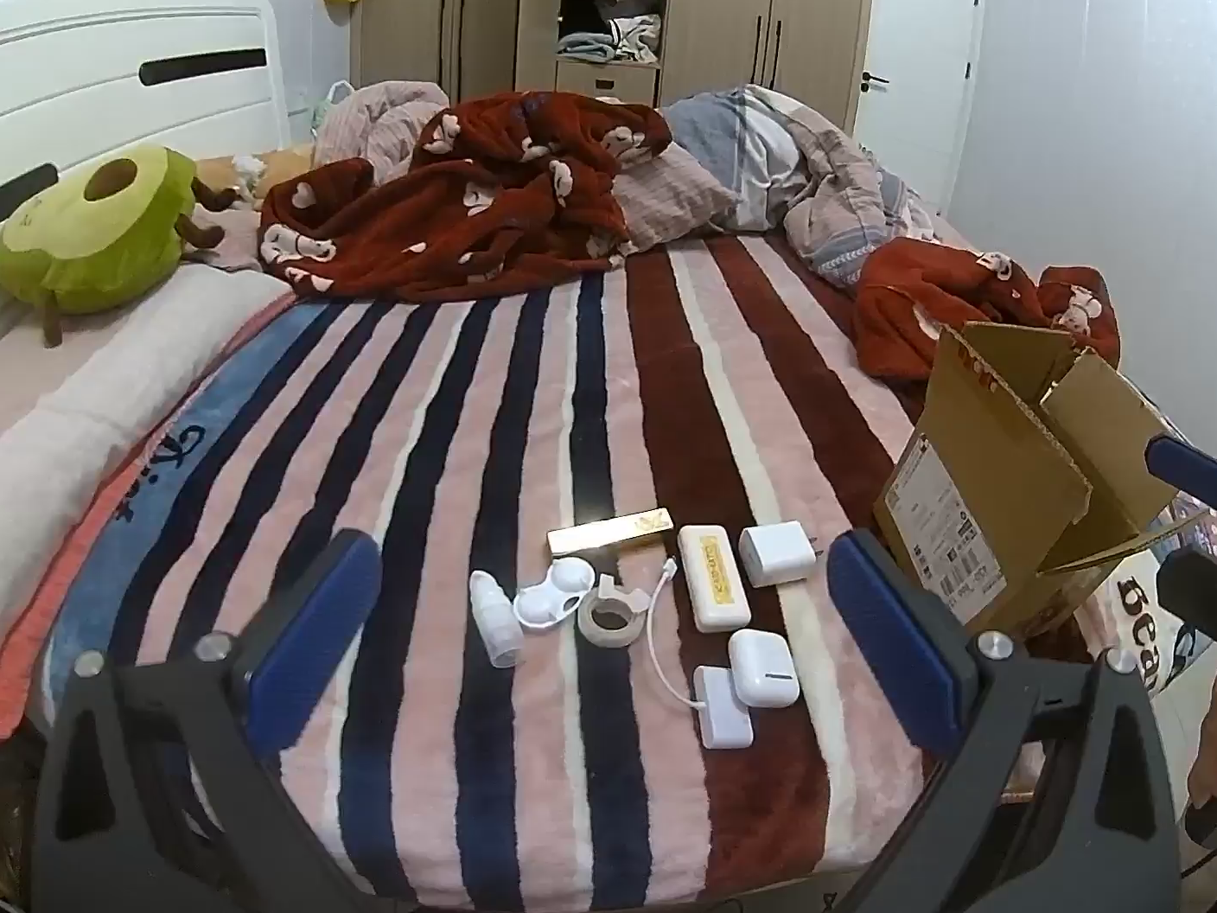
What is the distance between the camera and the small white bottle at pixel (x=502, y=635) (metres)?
~0.285 m.
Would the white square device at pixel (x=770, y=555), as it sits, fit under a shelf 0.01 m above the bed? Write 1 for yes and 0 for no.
0
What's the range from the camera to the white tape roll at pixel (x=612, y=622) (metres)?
~0.313 m.
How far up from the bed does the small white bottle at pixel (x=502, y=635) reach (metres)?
~0.018 m.
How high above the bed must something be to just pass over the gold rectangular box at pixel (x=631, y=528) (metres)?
~0.016 m.
